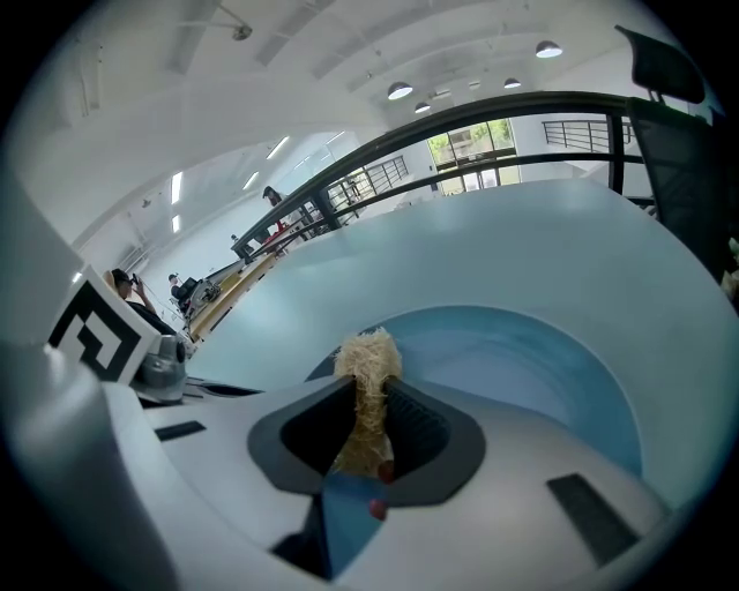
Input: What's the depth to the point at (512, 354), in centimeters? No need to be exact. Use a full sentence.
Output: The point at (512, 354) has a depth from the camera of 10 centimeters.
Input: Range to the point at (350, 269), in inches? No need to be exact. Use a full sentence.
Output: The point at (350, 269) is at a depth of 14 inches.
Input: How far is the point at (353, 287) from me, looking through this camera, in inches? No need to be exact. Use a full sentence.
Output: Along the camera's viewing axis, the point at (353, 287) is 12 inches out.
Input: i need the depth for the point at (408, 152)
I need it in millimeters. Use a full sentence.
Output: Measured from the camera, the point at (408, 152) is 5056 millimeters away.
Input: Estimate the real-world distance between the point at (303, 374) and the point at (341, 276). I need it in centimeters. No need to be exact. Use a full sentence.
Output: The straight-line distance between the point at (303, 374) and the point at (341, 276) is 21 centimeters.
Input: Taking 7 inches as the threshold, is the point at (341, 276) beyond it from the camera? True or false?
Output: True.
